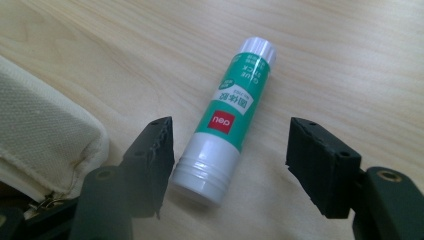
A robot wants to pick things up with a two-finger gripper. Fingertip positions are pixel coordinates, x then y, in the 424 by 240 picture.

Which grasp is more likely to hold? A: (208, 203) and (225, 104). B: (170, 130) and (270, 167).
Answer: B

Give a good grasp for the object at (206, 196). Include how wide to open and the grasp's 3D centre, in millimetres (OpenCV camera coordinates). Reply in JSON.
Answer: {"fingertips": [[193, 105], [270, 132]], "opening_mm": 47, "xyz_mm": [11, -1, 124]}

